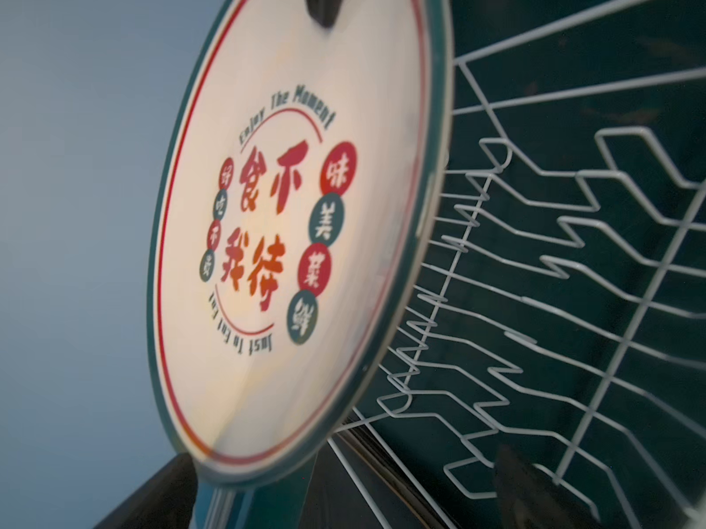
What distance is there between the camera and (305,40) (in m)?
0.12

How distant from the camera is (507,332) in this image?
263 mm

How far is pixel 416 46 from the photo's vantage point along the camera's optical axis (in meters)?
0.07

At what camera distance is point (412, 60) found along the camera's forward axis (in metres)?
0.07

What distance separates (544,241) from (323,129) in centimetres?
23.6

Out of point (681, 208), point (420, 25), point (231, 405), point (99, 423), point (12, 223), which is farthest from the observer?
point (99, 423)

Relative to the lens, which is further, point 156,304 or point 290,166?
point 156,304

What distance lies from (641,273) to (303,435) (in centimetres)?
25.7

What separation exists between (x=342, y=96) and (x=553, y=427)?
0.867 feet

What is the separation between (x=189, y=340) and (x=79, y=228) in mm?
327

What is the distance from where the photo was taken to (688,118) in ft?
0.72

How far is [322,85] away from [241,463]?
12.7cm

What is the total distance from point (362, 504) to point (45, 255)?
0.45 metres

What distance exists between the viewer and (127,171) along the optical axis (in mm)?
366

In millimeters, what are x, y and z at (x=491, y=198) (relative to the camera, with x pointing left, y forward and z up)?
(-140, 311, 62)

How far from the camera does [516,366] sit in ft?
0.84

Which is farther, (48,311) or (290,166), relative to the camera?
(48,311)

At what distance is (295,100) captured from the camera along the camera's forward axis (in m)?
0.12

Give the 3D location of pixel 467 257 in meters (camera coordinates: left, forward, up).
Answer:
(-0.118, 0.314, 0.005)

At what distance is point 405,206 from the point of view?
6.6 cm

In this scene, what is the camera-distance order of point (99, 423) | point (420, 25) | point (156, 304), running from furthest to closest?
point (99, 423), point (156, 304), point (420, 25)

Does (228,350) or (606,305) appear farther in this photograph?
(606,305)

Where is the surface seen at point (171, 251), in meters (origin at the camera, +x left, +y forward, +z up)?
(0.112, 0.179, 0.007)
